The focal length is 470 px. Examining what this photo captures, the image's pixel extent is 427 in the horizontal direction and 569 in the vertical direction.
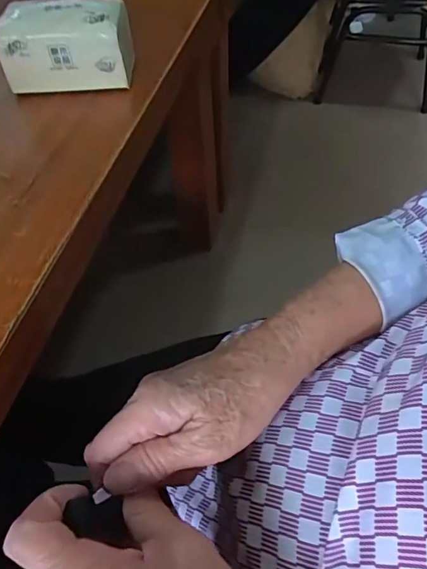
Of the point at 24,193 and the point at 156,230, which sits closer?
the point at 24,193

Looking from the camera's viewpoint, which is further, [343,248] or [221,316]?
[221,316]

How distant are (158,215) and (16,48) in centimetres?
69.8

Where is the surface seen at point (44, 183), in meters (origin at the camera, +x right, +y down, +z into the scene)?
(-0.158, -0.095, 0.440)

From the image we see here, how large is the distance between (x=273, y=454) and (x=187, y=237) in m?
0.994

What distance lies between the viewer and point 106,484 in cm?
24.5

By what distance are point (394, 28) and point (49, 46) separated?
1.694 meters

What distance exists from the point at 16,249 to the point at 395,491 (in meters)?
0.329

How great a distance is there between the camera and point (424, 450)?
20.0cm

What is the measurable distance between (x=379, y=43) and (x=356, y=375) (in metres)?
1.403

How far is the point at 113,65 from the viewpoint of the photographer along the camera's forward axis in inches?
19.94

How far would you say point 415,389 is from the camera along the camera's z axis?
0.216 metres

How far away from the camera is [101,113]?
542 mm

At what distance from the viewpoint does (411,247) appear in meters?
0.289

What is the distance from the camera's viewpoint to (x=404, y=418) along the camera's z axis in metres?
0.212

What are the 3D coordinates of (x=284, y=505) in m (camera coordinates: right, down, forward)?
(0.036, 0.113, 0.241)

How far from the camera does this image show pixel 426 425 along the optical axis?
20.5 cm

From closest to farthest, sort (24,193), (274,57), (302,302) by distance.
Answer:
(302,302) < (24,193) < (274,57)

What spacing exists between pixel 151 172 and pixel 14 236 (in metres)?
0.732

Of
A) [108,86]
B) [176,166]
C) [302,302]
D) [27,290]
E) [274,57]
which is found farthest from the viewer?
[274,57]

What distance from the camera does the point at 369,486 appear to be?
210 millimetres

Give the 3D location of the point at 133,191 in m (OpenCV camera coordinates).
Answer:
(-0.194, -0.226, 1.136)

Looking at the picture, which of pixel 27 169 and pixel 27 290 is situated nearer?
pixel 27 290
